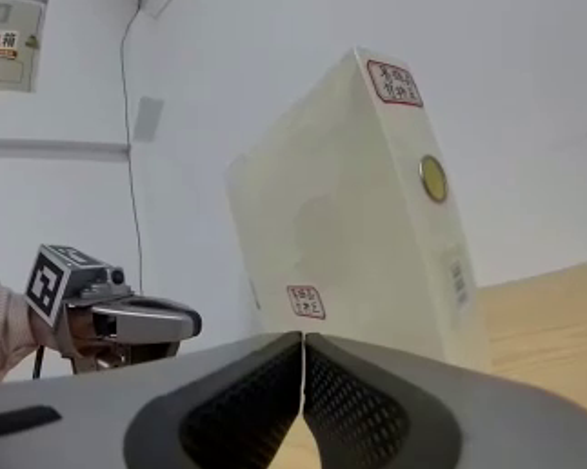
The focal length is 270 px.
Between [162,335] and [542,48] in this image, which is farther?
[542,48]

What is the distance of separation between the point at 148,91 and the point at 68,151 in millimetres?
379

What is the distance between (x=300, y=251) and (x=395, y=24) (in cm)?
58.1

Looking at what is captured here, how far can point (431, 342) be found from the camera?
0.14 meters

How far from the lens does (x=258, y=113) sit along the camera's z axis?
0.70 m

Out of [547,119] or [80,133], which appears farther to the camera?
[80,133]

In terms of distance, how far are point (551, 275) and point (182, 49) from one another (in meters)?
1.22

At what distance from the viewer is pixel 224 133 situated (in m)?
0.77

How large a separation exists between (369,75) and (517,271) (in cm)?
55.4

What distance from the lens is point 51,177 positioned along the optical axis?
735 mm

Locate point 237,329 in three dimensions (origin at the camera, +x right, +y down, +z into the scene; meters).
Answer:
(-0.183, 0.315, 0.890)

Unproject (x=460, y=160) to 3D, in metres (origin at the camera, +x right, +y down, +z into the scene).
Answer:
(0.334, -0.138, 0.481)

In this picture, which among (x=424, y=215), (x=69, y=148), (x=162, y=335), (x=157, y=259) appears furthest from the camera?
(x=157, y=259)

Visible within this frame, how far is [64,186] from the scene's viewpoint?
0.77m

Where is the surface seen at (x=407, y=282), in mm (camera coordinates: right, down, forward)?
(61, 27, 142)

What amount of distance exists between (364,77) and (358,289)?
125mm

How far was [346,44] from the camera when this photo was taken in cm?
53.8

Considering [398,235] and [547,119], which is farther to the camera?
[547,119]

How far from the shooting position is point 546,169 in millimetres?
393

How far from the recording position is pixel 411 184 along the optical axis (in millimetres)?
131

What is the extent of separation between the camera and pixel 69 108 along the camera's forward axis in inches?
29.71

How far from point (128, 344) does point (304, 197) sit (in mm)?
215

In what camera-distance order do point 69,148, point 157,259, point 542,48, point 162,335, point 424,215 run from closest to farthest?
point 424,215
point 162,335
point 542,48
point 69,148
point 157,259
